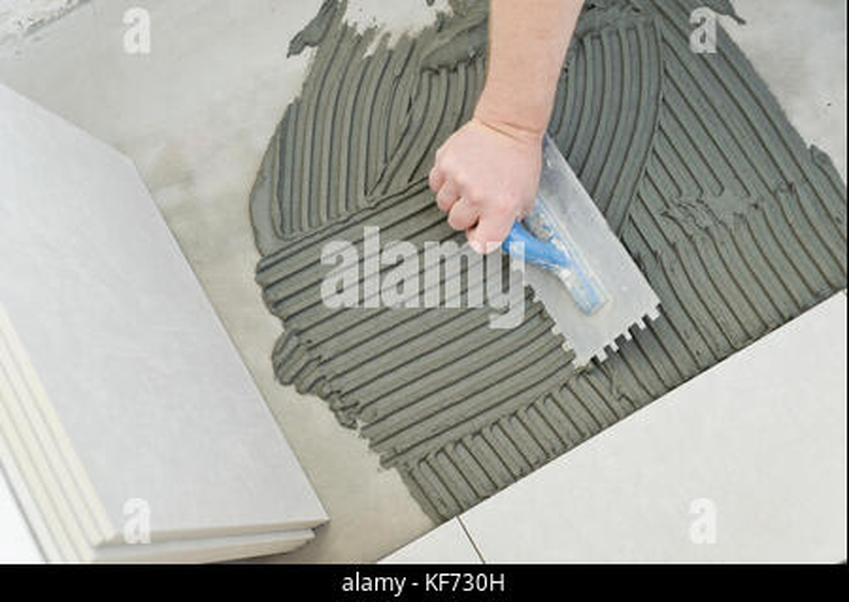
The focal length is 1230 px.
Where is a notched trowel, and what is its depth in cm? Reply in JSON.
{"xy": [580, 265], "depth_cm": 124.4}
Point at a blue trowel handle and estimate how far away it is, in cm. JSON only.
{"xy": [534, 250], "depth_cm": 122.0}
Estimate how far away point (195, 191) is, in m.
1.399
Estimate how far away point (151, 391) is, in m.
1.135
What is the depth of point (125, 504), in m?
1.026
